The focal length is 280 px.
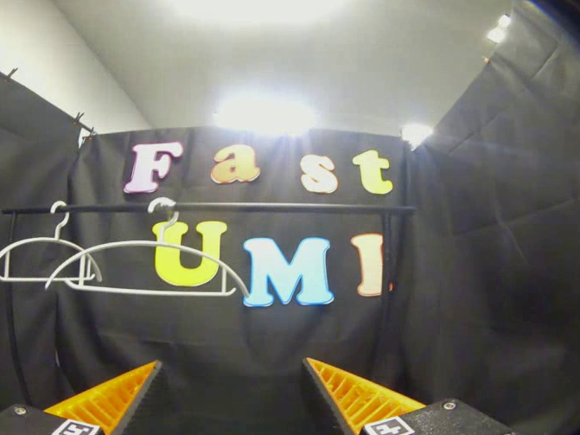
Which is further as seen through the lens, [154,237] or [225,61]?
[225,61]

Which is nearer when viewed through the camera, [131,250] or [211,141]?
[131,250]

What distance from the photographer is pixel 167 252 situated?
39.69 inches

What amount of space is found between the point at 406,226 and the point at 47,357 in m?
1.72

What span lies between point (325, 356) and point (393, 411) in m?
0.98

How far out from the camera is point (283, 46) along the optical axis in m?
1.96

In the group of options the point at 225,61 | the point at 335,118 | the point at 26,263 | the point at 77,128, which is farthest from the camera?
the point at 335,118

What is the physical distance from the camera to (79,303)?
85.5 centimetres

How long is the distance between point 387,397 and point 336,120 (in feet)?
10.82

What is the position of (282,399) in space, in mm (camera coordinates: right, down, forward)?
(9, 764, 827)

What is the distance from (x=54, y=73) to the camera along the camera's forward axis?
4.099 ft

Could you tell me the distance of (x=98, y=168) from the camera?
3.734ft

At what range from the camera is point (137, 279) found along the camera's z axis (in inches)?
37.15

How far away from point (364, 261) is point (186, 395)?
0.92 metres

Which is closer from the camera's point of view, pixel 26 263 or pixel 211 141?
pixel 26 263

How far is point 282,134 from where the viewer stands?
1.38m

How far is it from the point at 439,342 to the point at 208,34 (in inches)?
102.99

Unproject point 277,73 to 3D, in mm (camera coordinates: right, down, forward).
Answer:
(-43, -1557, 2312)

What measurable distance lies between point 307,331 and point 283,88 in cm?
251.1

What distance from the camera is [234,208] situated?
1.555ft

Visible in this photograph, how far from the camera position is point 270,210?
1.570ft

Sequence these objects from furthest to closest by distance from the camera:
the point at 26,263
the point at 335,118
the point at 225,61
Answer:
the point at 335,118 > the point at 225,61 > the point at 26,263

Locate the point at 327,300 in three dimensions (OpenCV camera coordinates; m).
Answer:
(0.152, 0.355, 1.015)
